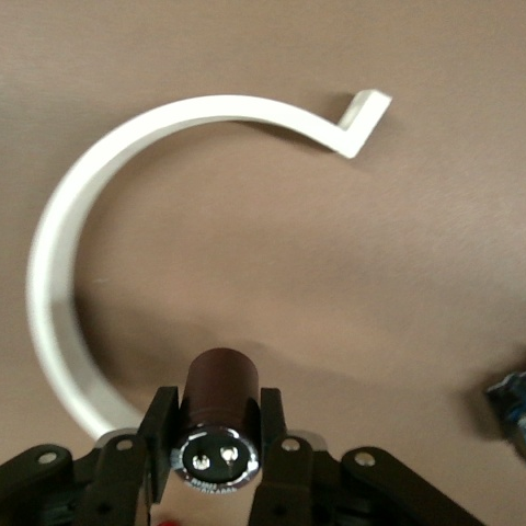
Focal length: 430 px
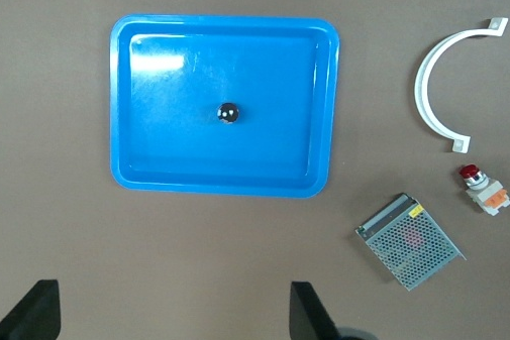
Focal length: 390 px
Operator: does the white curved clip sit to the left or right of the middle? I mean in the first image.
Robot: left
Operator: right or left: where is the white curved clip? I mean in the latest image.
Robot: right
